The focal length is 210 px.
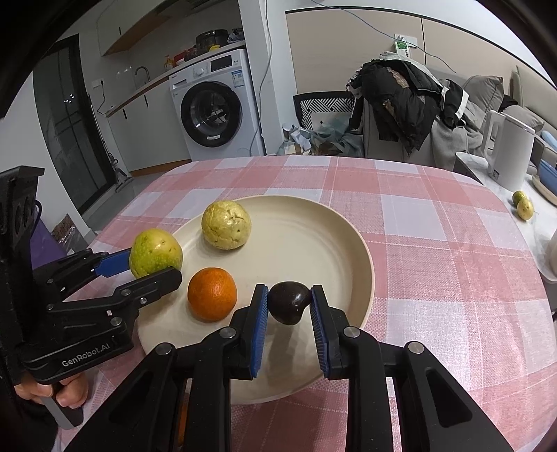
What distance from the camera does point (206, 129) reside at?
4.181 ft

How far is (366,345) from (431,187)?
277 millimetres

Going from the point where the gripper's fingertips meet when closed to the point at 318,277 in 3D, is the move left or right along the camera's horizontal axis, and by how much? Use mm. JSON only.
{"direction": "right", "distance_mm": 23}

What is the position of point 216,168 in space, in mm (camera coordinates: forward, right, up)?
(383, -142, 141)

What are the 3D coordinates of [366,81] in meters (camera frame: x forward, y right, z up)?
(0.723, 0.352, 0.727)

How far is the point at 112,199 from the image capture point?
166.3cm

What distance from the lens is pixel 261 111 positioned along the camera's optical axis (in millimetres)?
1133

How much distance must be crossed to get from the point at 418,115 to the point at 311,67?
3.435 ft

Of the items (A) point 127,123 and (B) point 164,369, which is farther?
(A) point 127,123

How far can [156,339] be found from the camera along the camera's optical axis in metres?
0.130

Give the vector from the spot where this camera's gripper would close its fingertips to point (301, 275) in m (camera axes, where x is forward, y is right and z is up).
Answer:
(0.046, 0.010, 0.008)

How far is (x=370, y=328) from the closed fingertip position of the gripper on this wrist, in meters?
0.063

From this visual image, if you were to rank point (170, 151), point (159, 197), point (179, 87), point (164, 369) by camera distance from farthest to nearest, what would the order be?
point (170, 151), point (179, 87), point (159, 197), point (164, 369)

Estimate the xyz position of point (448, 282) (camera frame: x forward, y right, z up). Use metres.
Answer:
(0.147, 0.141, -0.037)

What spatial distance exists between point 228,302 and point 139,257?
7.8 centimetres

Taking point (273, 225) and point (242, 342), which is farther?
point (273, 225)

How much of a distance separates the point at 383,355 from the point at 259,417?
0.093 meters

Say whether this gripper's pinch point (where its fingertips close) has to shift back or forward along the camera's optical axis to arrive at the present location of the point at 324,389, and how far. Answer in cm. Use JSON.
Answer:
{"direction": "back", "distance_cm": 1.8}

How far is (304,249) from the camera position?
19.4 cm

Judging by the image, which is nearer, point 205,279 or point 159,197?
point 205,279

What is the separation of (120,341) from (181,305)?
3.38 inches

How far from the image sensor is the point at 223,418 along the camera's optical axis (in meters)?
0.043

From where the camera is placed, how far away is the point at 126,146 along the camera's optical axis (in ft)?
5.281

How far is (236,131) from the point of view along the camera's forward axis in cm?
120.0

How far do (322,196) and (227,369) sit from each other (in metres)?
0.231

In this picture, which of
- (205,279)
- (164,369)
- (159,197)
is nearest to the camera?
(164,369)

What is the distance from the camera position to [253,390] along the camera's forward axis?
3.99 inches
